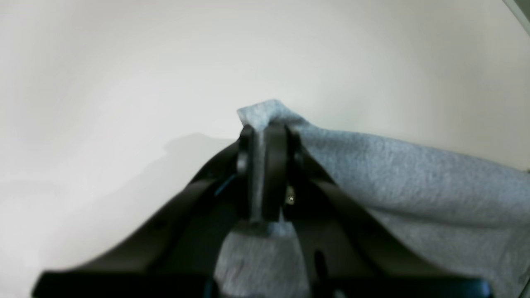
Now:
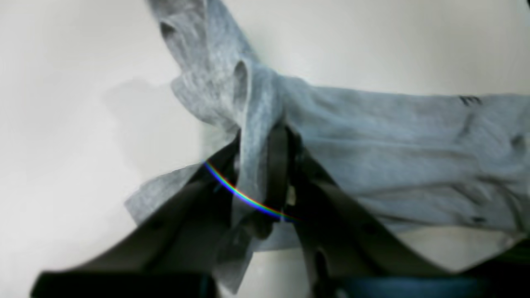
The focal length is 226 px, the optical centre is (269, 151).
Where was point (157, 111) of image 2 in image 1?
hidden
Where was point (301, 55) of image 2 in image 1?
hidden
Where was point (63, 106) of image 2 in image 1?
[80, 235]
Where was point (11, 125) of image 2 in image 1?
[15, 247]
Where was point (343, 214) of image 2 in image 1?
on the gripper
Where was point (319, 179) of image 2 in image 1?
on the gripper
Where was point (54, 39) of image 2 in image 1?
[99, 158]
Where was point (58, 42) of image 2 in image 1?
[102, 163]
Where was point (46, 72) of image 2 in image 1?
[77, 193]
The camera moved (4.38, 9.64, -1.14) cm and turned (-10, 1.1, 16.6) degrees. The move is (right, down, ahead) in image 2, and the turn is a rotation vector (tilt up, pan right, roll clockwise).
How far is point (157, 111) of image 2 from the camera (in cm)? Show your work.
Same point in image 1: hidden, so can't triangulate
Estimated depth ≈ 18.6 cm
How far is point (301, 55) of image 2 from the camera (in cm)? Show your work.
Same point in image 1: hidden, so can't triangulate
Estimated depth ≈ 23.0 cm
